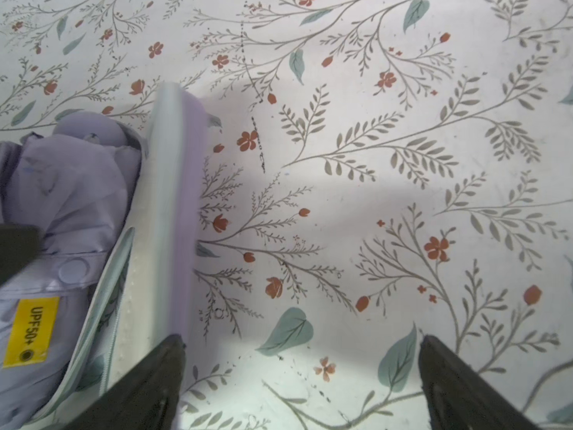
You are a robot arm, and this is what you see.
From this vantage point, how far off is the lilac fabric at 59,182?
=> About 0.152 m.
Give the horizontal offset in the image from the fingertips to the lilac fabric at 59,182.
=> Left 0.144 m.
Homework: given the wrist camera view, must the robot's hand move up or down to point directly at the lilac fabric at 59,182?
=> Up.
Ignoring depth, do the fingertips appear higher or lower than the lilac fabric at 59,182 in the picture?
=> Lower.
